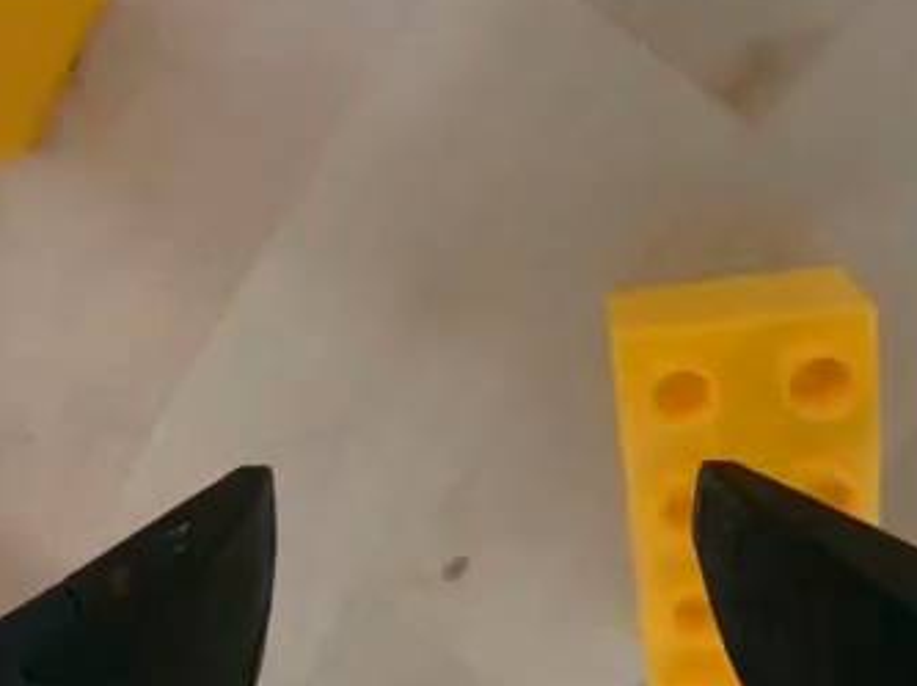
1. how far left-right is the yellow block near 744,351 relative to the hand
Approximately 31 millimeters to the right.
